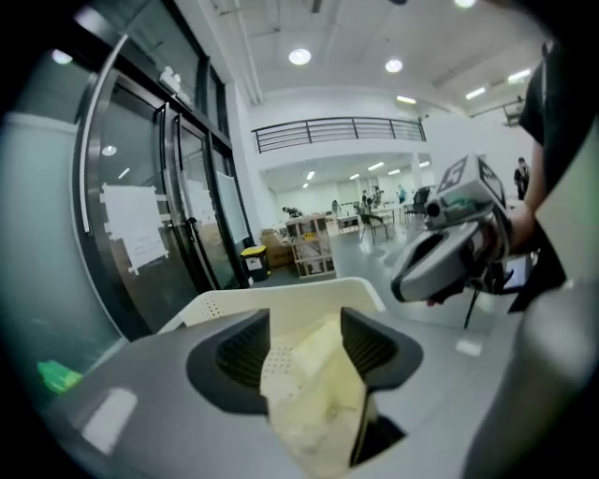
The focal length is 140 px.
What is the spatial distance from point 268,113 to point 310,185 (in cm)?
281.3

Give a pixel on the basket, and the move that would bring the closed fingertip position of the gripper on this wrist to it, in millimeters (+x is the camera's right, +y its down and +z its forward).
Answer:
(282,298), offset (-50, 65, 151)

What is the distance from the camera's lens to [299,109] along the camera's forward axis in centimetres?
345.8

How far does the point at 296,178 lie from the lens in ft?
15.647

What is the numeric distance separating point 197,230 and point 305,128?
4.180 metres

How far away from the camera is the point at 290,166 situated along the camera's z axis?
404.7 cm

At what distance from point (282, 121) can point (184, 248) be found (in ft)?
14.423

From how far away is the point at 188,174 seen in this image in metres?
1.272

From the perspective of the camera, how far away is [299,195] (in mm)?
5080

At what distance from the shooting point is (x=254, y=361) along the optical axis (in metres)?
0.081

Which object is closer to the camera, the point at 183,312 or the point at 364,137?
the point at 183,312

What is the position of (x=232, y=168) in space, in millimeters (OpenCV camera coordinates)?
(-1511, -1483, 2637)

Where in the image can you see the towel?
[314,403]

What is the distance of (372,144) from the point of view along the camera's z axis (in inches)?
149.56

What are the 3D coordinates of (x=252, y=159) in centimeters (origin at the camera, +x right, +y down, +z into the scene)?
(-126.2, -194.0, 308.5)

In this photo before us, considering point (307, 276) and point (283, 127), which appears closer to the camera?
point (307, 276)

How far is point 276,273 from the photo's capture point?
8.028 ft

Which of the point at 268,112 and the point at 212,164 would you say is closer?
the point at 212,164

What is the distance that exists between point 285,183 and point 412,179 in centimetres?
513.3
